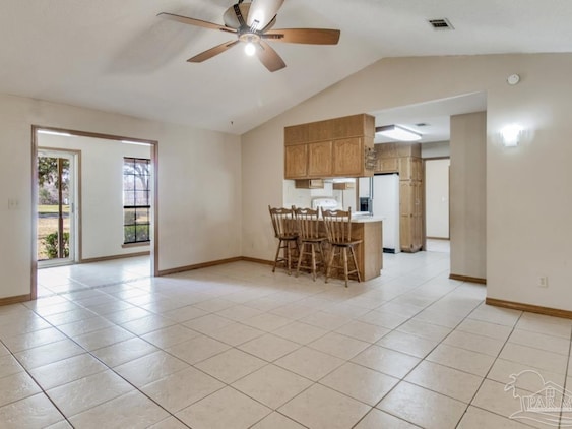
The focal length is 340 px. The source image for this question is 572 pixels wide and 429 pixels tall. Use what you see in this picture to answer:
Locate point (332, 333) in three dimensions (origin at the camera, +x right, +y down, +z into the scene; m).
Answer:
(0.43, 1.10, 3.18)

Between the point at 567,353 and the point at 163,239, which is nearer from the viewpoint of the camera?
the point at 567,353

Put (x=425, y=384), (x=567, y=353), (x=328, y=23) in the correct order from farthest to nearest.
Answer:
(x=328, y=23), (x=567, y=353), (x=425, y=384)

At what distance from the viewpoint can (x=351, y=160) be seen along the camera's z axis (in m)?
5.35

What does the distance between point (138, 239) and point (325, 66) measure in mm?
5532

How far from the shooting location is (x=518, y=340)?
307 cm

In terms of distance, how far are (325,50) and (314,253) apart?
9.46ft

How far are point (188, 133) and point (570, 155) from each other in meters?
5.18

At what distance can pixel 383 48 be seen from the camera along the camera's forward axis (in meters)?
4.36

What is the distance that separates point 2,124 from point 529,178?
5.96 m

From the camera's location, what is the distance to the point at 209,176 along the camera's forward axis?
246 inches

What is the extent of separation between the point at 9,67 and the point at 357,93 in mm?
4265

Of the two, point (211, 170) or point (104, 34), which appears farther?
point (211, 170)

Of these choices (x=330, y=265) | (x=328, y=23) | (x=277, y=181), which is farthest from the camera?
(x=277, y=181)

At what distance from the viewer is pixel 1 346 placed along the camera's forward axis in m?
2.85

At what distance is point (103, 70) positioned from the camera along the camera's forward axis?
377 cm

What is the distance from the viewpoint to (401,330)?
10.7ft

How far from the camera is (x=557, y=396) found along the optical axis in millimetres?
2198

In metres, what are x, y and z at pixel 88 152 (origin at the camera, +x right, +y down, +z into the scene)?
(-3.91, -1.22, 6.71)

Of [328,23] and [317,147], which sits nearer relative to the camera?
[328,23]

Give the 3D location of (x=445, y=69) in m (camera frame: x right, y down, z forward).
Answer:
(1.96, -1.78, 4.28)

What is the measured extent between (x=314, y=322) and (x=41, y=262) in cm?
565

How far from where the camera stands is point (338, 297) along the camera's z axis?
436 cm
